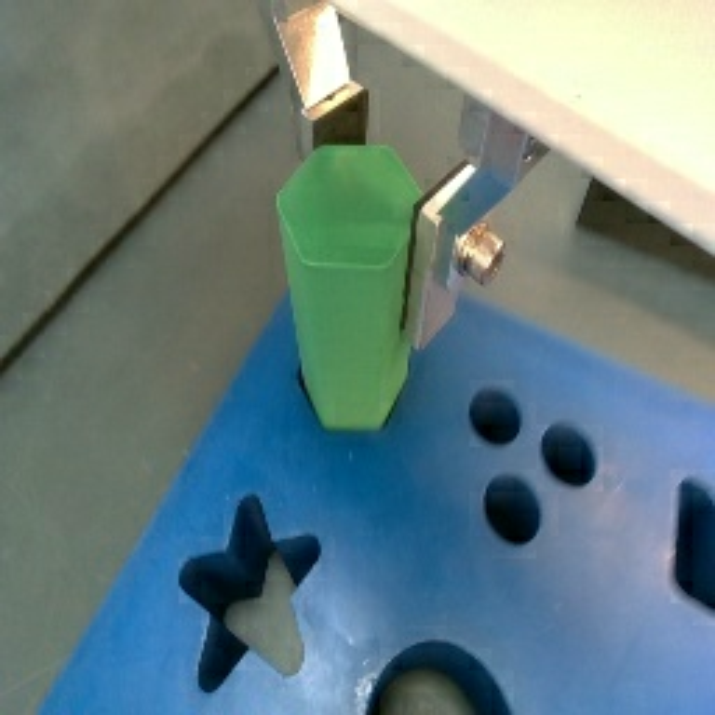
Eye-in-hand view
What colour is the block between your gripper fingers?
Green

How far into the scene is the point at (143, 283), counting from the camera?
~27 centimeters.

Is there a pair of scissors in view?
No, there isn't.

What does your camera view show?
Metal gripper fingers hold a green hexagonal block at a matching hole in a blue board that has other shaped cutouts, including a star and round holes.

